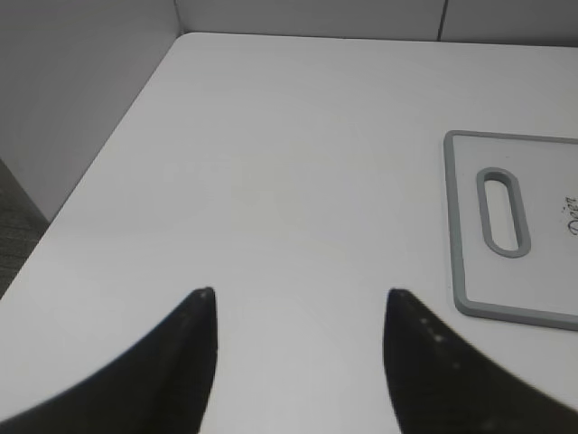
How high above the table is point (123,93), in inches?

0.9 inches

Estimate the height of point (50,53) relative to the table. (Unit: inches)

5.0 inches

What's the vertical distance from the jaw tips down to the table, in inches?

9.0 inches

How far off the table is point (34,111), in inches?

3.8 inches

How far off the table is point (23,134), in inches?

3.5 inches

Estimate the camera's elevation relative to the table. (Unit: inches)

13.4 inches

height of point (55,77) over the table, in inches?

4.1 inches

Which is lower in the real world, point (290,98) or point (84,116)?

Point (290,98)

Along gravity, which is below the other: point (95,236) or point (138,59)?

Point (95,236)

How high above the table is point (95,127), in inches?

1.0 inches

